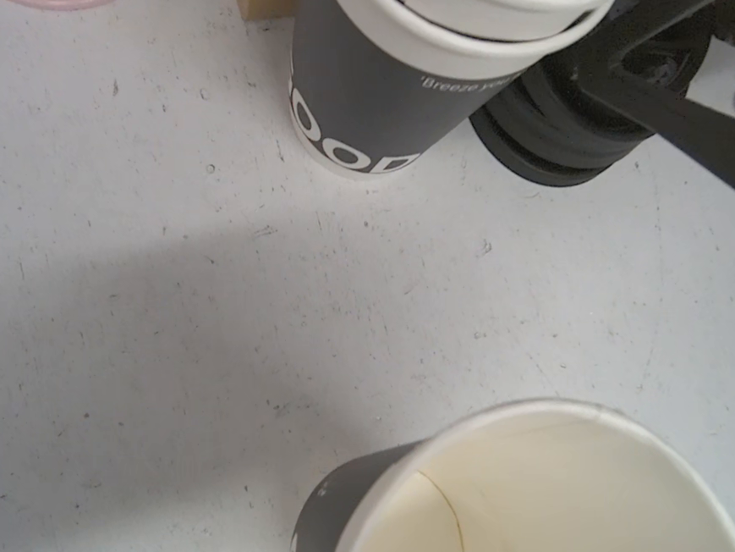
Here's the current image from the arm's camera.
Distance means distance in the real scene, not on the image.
Distance (the point at (439,176), the point at (246,109)): 89 mm
Distance (the point at (206,156), the point at (257,204)): 28 mm
Distance (the point at (413,199), the point at (249,286)): 82 mm
the point at (206,156) camera distance: 227 mm
measured depth of the point at (453,384): 243 mm
range to the point at (249,286): 222 mm
camera-to-point at (413,199) distance: 256 mm
the point at (439,176) observed depth: 262 mm
